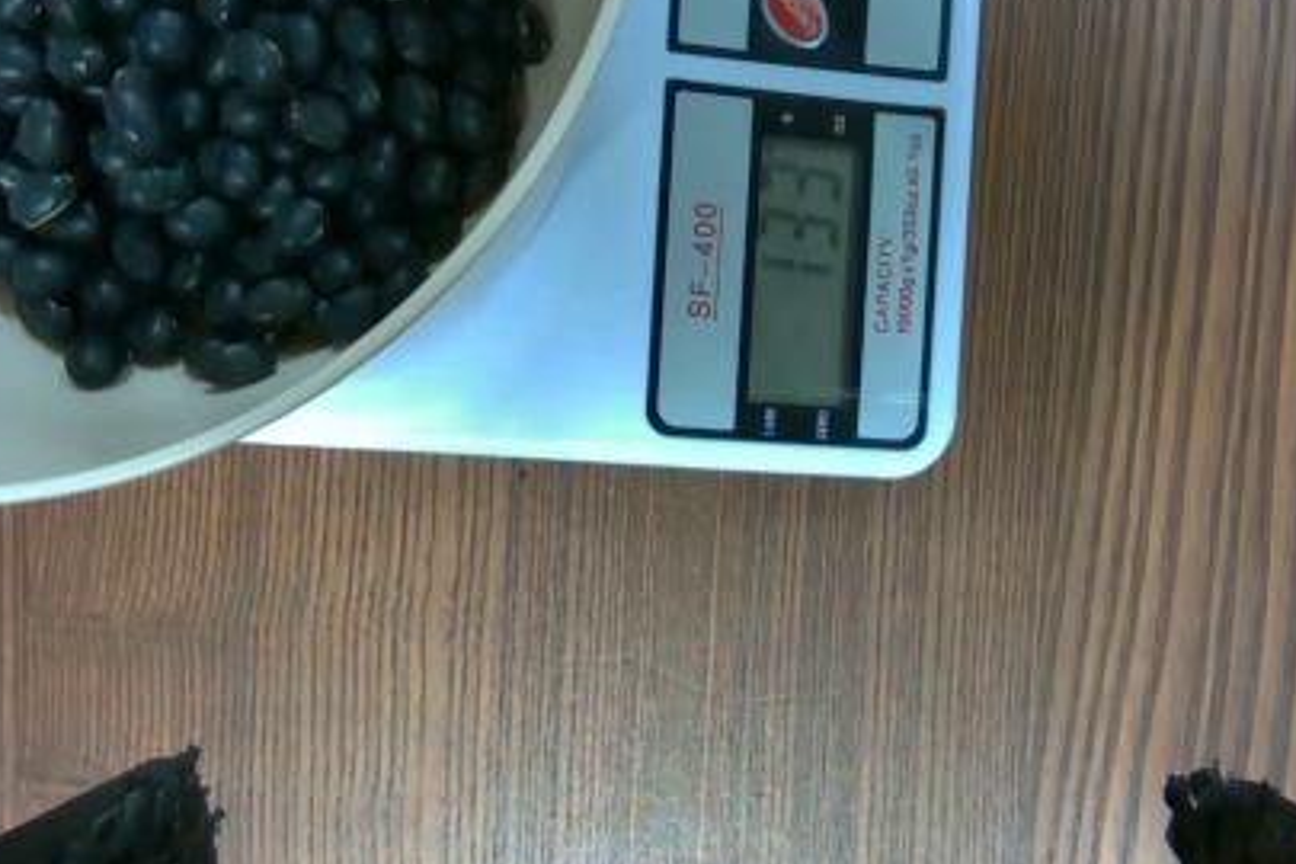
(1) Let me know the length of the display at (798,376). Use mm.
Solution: 51 mm
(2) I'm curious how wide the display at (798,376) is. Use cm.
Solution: 1.9 cm
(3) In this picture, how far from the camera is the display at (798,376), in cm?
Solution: 20.3 cm
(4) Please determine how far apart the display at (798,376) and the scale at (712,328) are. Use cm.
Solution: 1.9 cm
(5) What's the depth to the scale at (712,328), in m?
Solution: 0.200 m
